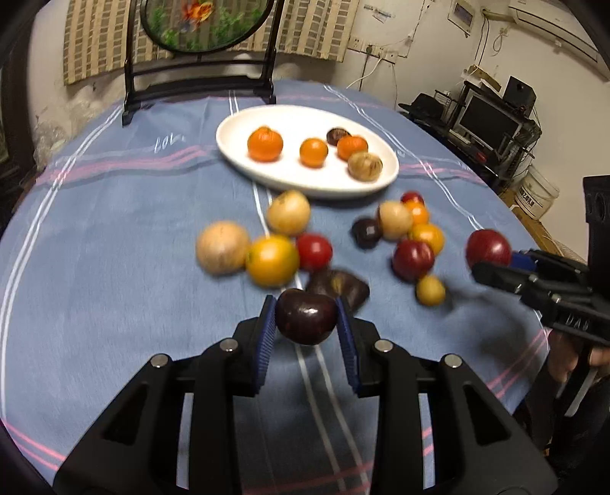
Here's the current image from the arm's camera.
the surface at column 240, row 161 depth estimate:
9 inches
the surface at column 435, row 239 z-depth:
8 inches
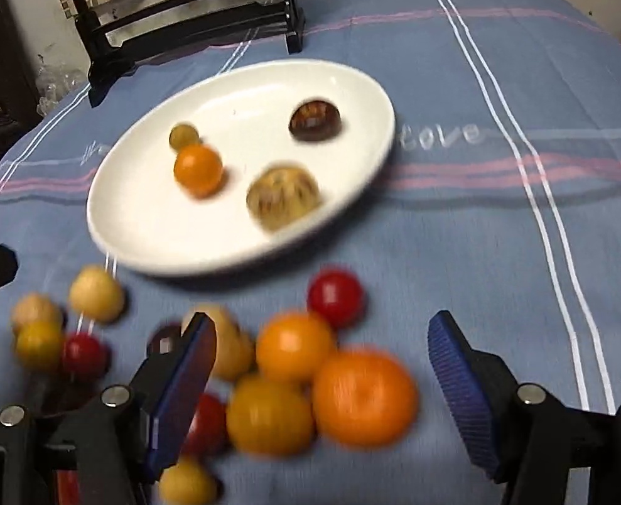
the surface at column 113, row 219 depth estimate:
11 inches
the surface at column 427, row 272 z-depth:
8 inches
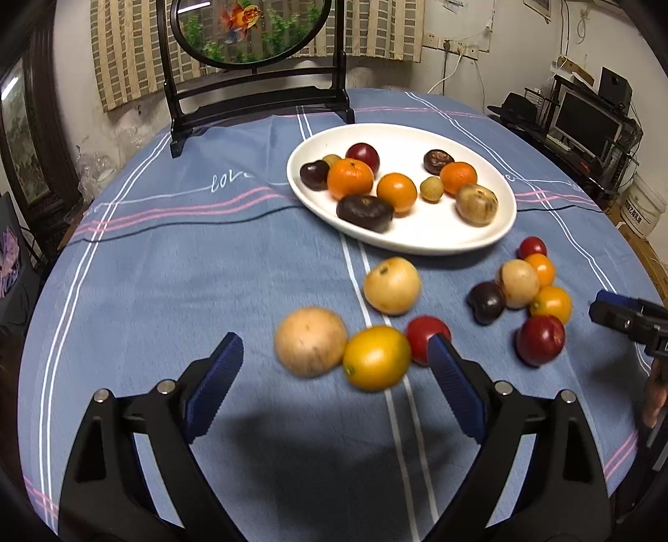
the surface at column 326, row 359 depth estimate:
5 inches
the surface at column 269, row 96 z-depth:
17 inches
